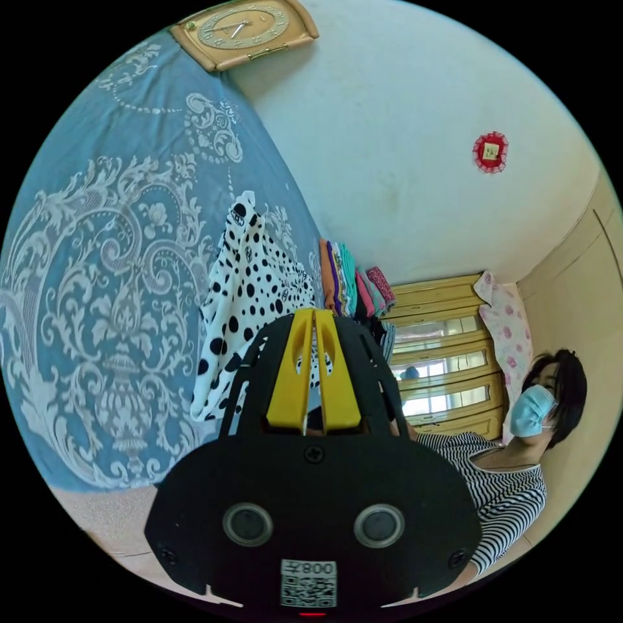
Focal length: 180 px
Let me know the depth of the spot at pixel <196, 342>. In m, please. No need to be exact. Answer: 0.33 m.
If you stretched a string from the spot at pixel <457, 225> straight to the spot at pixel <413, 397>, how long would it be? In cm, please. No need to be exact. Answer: 217 cm.
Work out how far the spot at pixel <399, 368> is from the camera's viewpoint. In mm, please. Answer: 2323 mm.
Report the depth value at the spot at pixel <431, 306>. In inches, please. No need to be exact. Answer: 91 in.
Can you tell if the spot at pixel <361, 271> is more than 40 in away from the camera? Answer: Yes.
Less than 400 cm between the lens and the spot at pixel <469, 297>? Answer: Yes.
